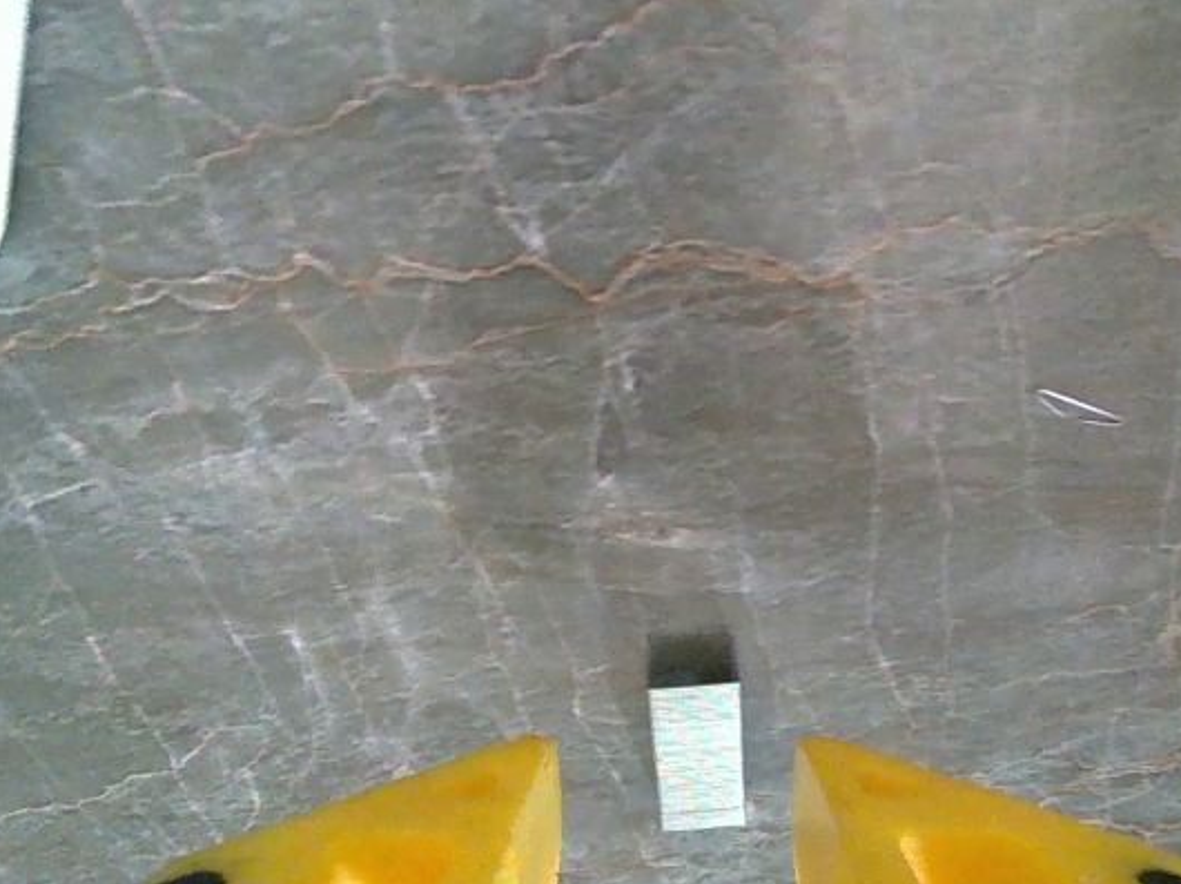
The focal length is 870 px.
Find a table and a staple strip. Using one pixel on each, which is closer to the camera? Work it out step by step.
Table: pixel (959, 259), depth ≈ 10.0 cm
Staple strip: pixel (696, 753), depth ≈ 12.4 cm
Compare the depths: 10.0 < 12.4
Answer: table
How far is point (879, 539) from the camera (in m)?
0.12
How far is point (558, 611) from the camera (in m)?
0.12
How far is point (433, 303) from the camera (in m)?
0.10
